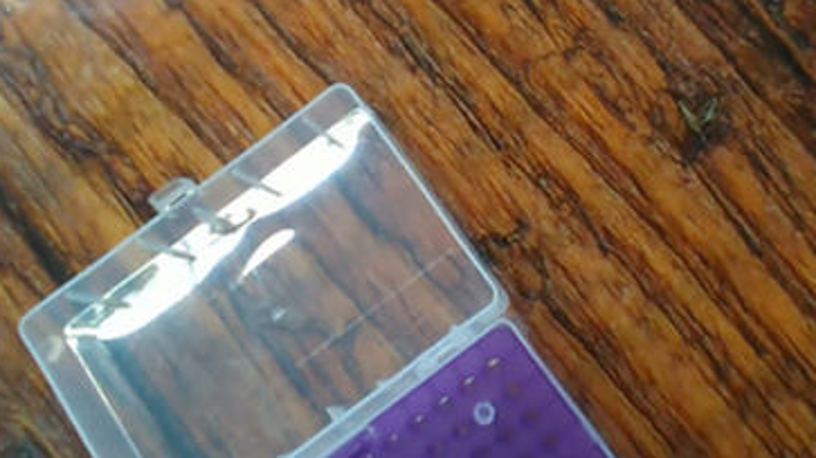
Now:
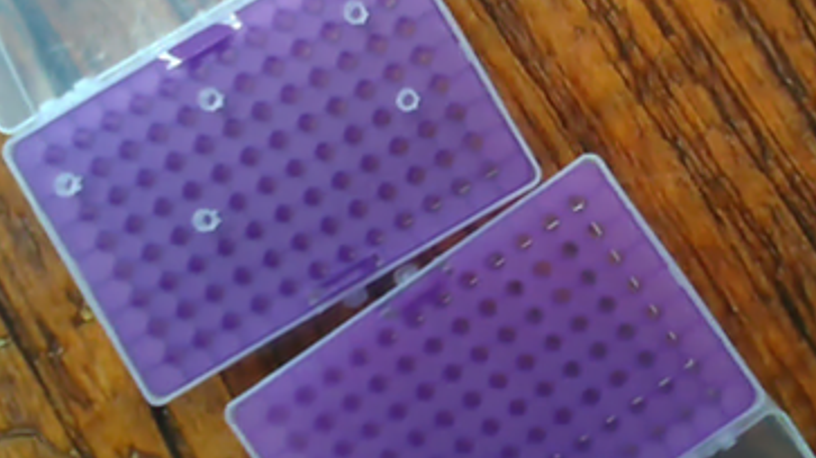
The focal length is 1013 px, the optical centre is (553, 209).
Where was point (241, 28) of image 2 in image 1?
[377, 434]
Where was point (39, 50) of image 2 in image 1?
[172, 448]
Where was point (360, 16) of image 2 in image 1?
[489, 415]
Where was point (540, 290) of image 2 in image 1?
out of view
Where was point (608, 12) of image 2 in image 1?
[701, 338]
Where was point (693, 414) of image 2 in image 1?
out of view
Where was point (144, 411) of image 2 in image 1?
out of view
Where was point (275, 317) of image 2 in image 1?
out of view
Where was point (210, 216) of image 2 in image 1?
out of view
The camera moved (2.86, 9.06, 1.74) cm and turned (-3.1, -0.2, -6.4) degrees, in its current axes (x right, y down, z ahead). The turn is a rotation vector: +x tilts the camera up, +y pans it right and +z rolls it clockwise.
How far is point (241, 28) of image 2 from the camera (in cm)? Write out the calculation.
In image 1: (377, 434)
Lens distortion: small
Without the rotation = (377, 434) rotated by (3.1, 0.2, 6.4) degrees = (362, 357)
Disparity in y = 357 - 28 = 329 px
Pixels from centre = 357 - 209 = 148 px
Depth = (focal length * move down - pixels from centre * move ahead) / disparity = (1013 * 9.06 - 148 * 1.74) / 329 = (9177.78 - 257.52) / 329 = 8920.26 / 329 = 27.1 cm
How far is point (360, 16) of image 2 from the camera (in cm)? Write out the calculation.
In image 1: (489, 415)
Lens distortion: small
Without the rotation = (489, 415) rotated by (3.1, 0.2, 6.4) degrees = (474, 350)
Disparity in y = 350 - 16 = 334 px
Pixels from centre = 350 - 209 = 141 px
Depth = (focal length * move down - pixels from centre * move ahead) / disparity = (1013 * 9.06 - 141 * 1.74) / 334 = (9177.78 - 245.34) / 334 = 8932.44 / 334 = 26.7 cm
